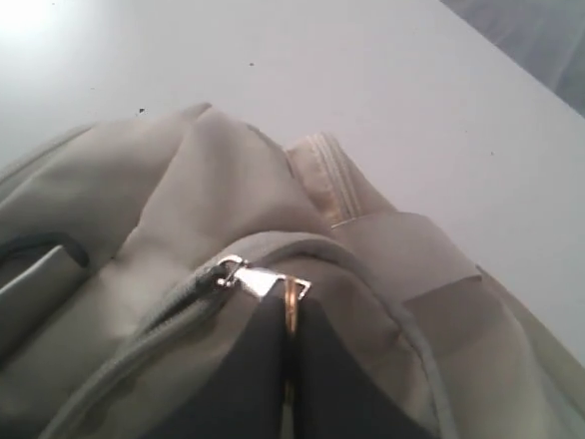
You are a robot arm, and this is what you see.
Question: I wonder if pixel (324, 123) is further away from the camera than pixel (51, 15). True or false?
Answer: False.

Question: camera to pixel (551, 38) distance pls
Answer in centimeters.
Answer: 41.2 centimeters.

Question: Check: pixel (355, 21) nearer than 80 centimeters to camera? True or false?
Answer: True.

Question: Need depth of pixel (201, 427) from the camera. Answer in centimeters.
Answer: 6.7 centimeters.

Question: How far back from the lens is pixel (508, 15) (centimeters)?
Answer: 42.8 centimeters.

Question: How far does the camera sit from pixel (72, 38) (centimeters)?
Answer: 45.0 centimeters.

